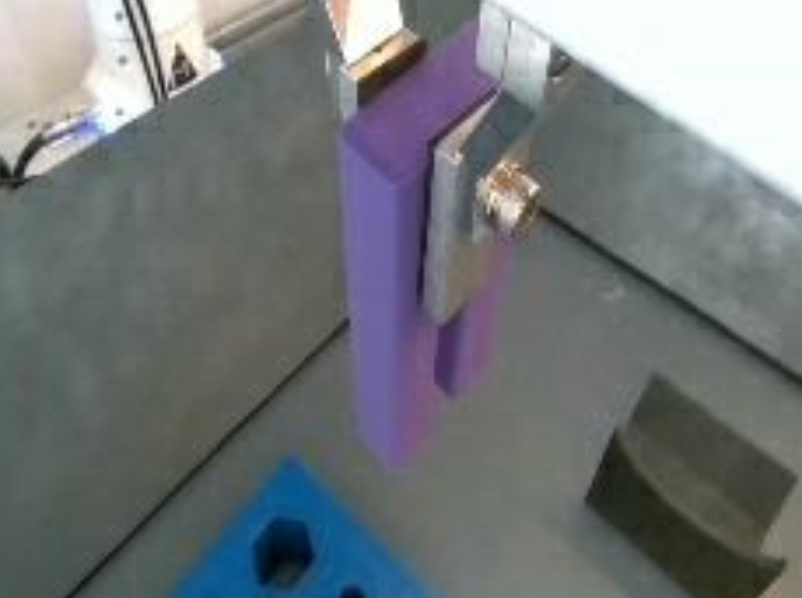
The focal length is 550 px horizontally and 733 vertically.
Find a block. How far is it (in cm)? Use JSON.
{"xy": [684, 484], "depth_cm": 45.4}
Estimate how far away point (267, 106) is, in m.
0.501
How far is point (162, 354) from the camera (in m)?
0.446
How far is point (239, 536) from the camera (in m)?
0.380
